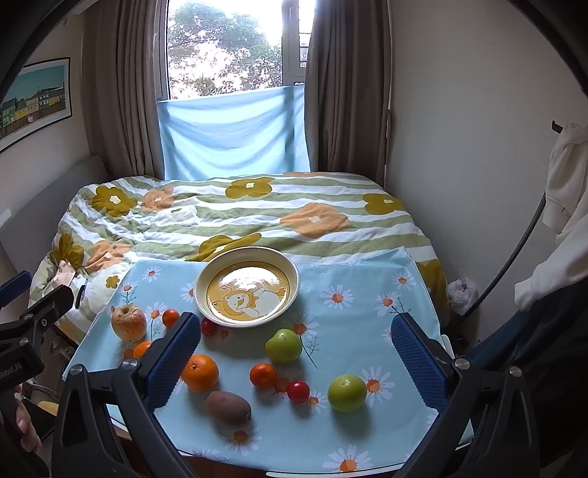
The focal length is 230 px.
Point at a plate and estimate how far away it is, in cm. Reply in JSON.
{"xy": [246, 288], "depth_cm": 42.9}
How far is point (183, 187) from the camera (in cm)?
119.5
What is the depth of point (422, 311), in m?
0.370
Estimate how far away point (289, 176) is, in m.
1.303
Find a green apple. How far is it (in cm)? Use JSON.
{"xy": [348, 392], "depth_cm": 23.3}
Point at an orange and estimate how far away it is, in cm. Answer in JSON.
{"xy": [201, 370], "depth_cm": 26.1}
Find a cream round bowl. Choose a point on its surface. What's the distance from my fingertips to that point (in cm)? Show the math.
Where the fingertips would meet: at (296, 313), depth ≈ 12.9 cm
Cream round bowl: at (243, 254), depth ≈ 48.1 cm
Forward = object depth - fingertip depth = 48.1 - 12.9 = 35.2 cm
Right of the fingertips ≈ -11.1 cm
Down from the fingertips ≈ -2.9 cm
Total distance = √(forward² + right² + down²) = √(35.2² + (-11.1)² + (-2.9)²) = 37.0 cm
